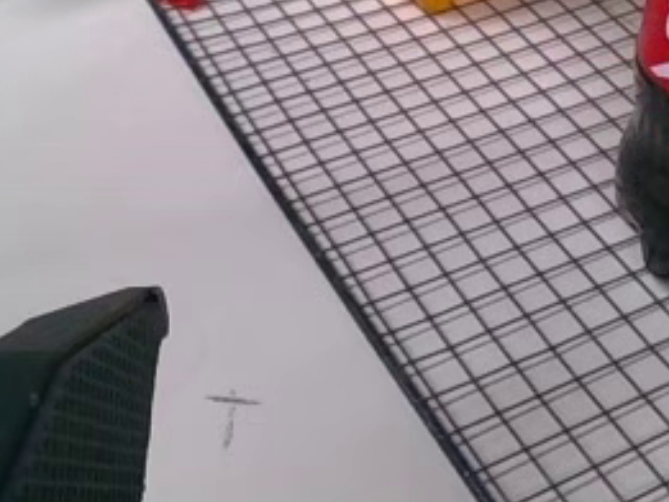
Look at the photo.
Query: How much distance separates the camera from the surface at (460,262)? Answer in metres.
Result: ~0.312 m
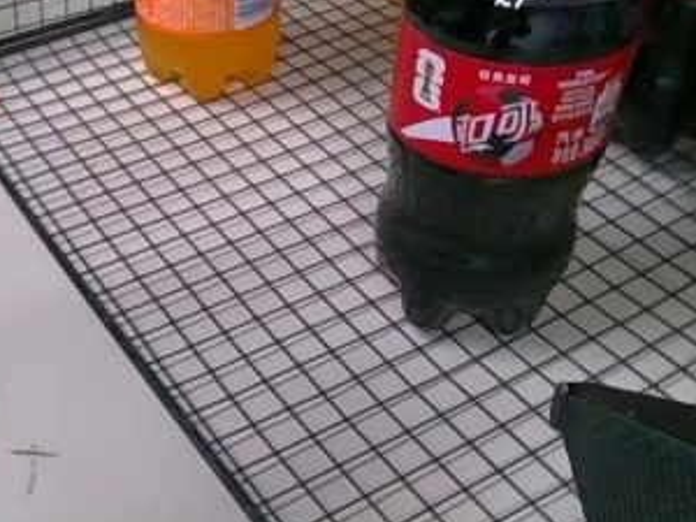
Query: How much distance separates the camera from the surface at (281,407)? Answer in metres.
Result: ~0.281 m
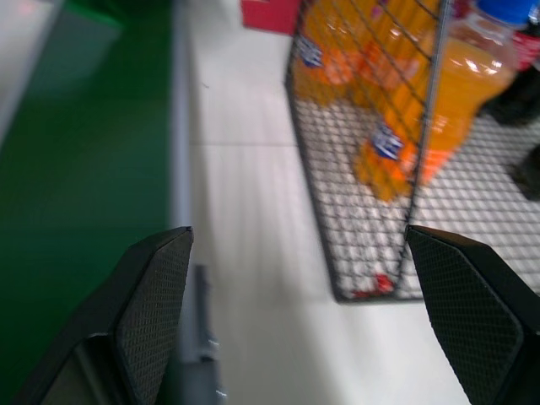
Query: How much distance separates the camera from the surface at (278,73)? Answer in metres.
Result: ~0.366 m
